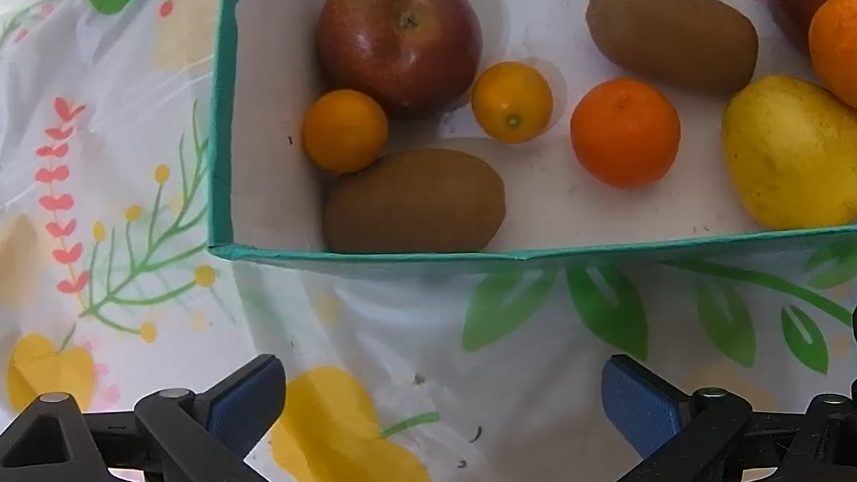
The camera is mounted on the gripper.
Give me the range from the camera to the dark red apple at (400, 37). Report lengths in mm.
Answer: It's about 194 millimeters away.
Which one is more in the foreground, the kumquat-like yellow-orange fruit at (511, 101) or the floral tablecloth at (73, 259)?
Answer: The kumquat-like yellow-orange fruit is nearer the lens.
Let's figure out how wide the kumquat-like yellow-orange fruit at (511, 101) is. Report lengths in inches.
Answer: Somewhere near 1.3 inches.
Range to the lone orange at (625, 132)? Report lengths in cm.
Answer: 18.9 centimeters or so.
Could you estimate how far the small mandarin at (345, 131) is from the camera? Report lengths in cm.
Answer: Roughly 19.2 centimeters.
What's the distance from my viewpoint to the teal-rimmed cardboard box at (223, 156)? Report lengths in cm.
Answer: The camera is 13.9 centimeters from the teal-rimmed cardboard box at (223, 156).
